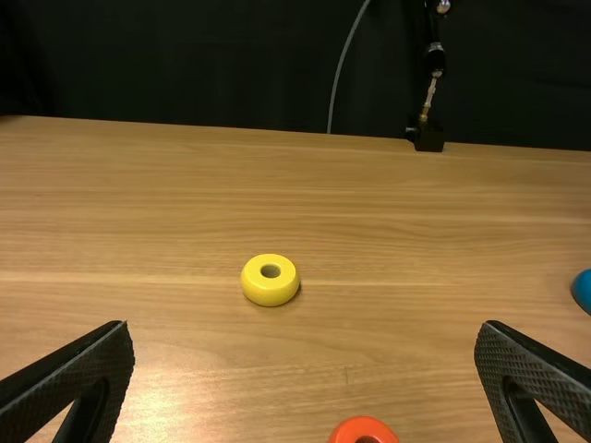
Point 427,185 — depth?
489 millimetres
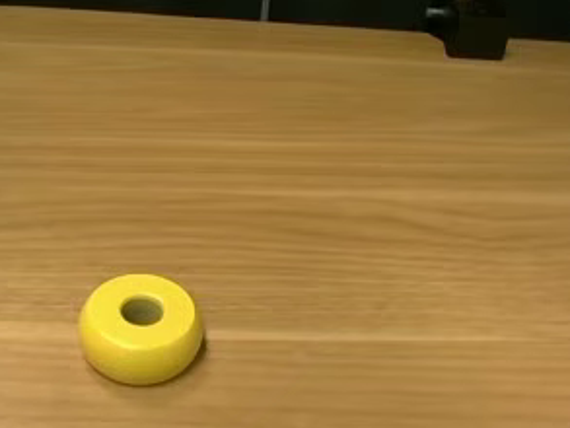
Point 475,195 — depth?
440 millimetres
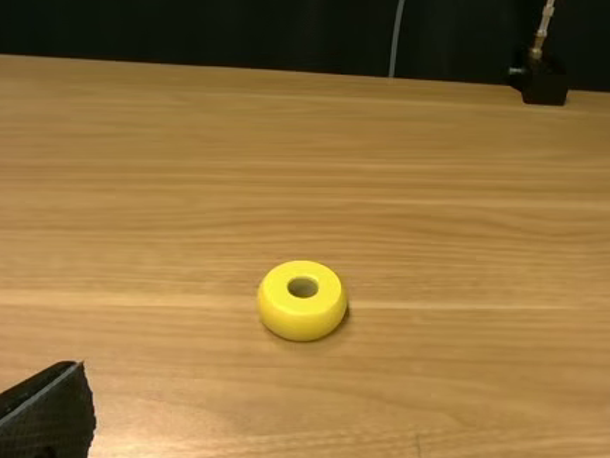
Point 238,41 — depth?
649 millimetres
